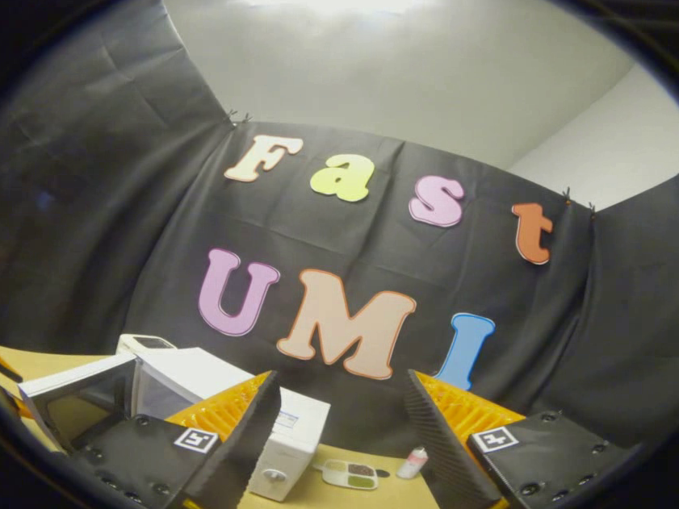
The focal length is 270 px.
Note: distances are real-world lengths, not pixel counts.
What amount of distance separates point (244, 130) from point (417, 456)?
5.521 ft

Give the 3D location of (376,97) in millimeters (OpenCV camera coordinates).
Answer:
(260, -1306, 1556)

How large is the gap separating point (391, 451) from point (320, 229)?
0.955 meters

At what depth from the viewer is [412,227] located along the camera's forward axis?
2.840 ft

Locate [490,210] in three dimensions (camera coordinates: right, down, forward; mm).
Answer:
(557, -189, 836)

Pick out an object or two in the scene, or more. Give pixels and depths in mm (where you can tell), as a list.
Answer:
- microwave (292, 444): 338 mm
- bottle (412, 462)
- compartment dish (350, 474)

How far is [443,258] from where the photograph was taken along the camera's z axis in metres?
0.815

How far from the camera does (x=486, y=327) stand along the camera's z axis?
729mm

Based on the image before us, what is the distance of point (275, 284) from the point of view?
83.4 centimetres

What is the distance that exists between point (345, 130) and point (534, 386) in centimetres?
144.1

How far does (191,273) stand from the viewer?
85.1cm

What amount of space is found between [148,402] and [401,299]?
0.779 metres

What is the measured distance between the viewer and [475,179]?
89.6cm

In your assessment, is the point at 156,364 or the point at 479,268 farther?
the point at 479,268

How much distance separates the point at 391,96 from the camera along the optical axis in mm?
1522

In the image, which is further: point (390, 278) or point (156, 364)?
point (390, 278)

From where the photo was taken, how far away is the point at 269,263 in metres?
0.854

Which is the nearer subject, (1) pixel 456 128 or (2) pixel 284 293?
(2) pixel 284 293
